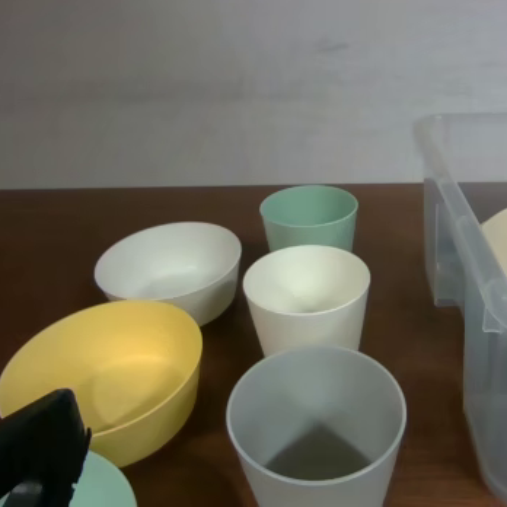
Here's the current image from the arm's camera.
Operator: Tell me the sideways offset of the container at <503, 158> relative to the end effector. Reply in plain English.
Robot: The left/right displacement of the container at <503, 158> relative to the tool tip is 15.9 centimetres right.
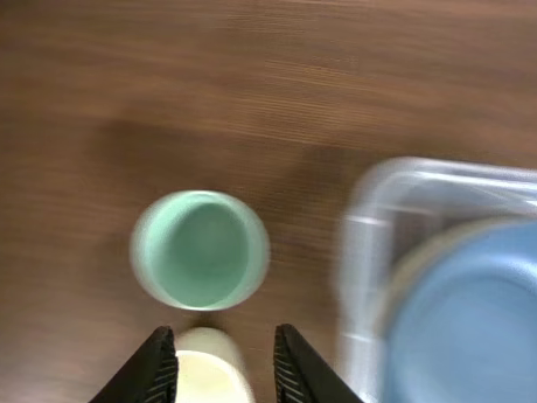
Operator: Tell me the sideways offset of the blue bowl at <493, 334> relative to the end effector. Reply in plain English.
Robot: The left/right displacement of the blue bowl relative to the tool tip is 19.8 centimetres right.
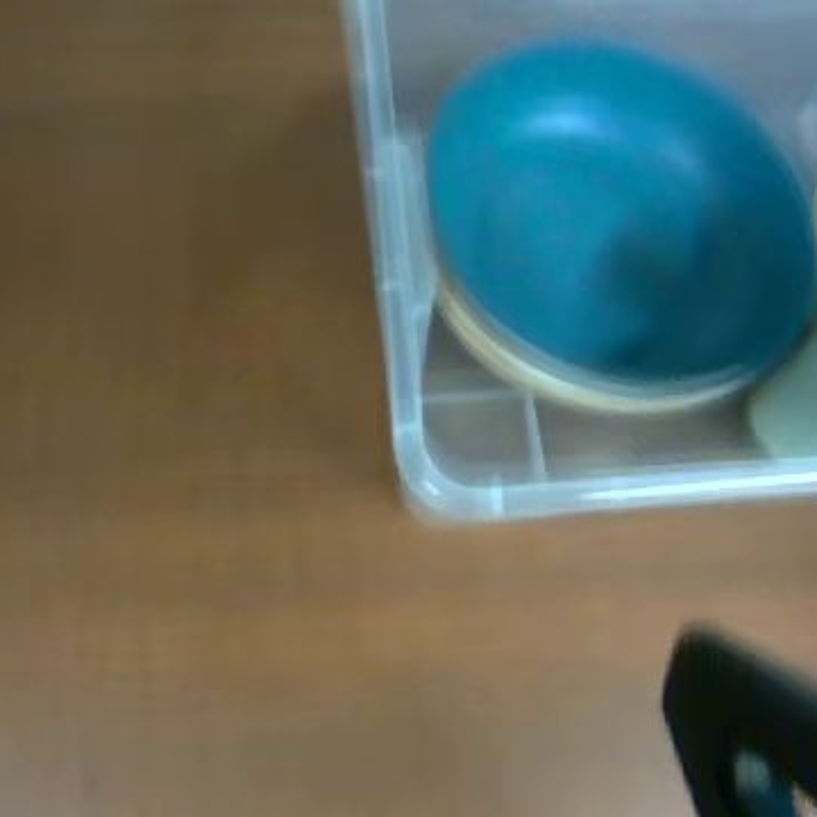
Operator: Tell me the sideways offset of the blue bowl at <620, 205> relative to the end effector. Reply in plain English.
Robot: The left/right displacement of the blue bowl relative to the tool tip is 16.7 centimetres right.
